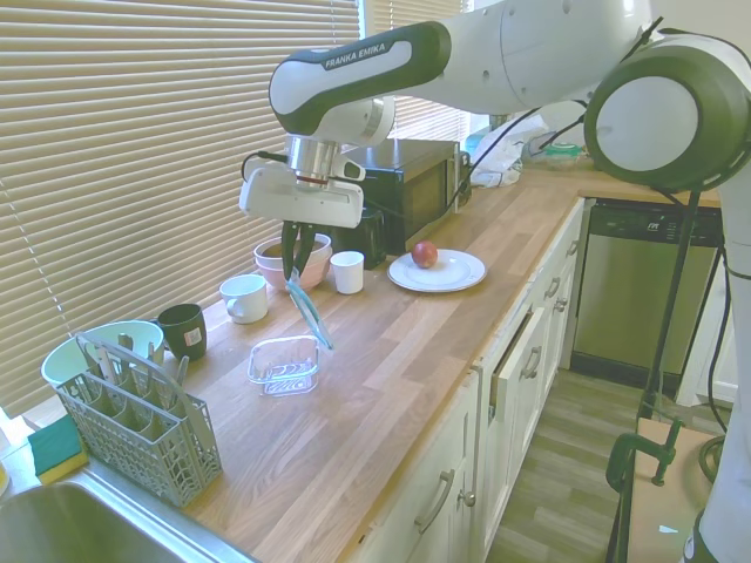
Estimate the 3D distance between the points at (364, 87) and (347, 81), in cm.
2.4
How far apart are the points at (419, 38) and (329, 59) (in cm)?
11.6
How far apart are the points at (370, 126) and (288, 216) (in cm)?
19.6
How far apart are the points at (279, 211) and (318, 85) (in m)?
0.230
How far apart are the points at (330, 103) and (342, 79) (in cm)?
3.2
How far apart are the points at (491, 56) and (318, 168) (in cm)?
32.1
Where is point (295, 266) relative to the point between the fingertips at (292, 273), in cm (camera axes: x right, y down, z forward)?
0.4, -1.2, 0.1
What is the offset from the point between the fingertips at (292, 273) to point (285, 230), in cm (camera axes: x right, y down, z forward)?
-0.6, -7.0, -2.8
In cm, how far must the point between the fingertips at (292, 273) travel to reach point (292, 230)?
7.8
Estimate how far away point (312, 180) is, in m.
0.711
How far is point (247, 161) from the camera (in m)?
0.682
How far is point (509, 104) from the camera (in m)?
0.479
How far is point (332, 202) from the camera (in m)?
0.753
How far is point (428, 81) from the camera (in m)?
0.474
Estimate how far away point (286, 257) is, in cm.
76.1
